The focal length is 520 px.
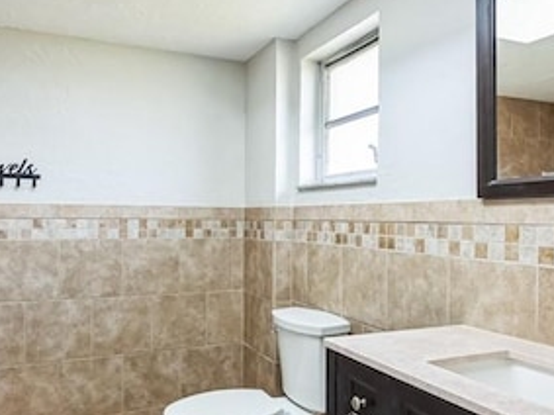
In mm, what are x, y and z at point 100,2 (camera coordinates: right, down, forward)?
(-761, -879, 2233)

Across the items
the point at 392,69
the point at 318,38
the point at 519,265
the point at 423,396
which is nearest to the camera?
the point at 423,396

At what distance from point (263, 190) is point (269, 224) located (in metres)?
0.19

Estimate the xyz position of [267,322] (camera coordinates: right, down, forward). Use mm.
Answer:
(-54, 613, 2734)

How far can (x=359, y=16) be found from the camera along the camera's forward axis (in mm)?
2147

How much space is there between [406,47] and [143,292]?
5.93 feet

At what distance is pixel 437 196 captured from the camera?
1.72 m

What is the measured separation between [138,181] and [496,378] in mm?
2065

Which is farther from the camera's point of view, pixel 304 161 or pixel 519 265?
pixel 304 161

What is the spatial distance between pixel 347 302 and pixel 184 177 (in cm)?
125

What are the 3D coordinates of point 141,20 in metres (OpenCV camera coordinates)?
(-0.63, -0.87, 2.43)

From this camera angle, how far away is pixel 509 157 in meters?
1.47

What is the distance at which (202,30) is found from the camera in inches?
100

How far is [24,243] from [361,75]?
1.82 metres

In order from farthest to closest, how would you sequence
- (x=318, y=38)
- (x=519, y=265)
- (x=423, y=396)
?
(x=318, y=38) → (x=519, y=265) → (x=423, y=396)

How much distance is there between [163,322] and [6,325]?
76 centimetres

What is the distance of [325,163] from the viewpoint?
2.58 m

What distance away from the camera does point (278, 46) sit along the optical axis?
8.86 feet

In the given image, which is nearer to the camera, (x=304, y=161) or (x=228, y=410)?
(x=228, y=410)

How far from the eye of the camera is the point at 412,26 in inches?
72.7

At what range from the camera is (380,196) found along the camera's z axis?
1994mm

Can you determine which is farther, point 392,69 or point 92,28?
point 92,28

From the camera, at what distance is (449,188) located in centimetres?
168
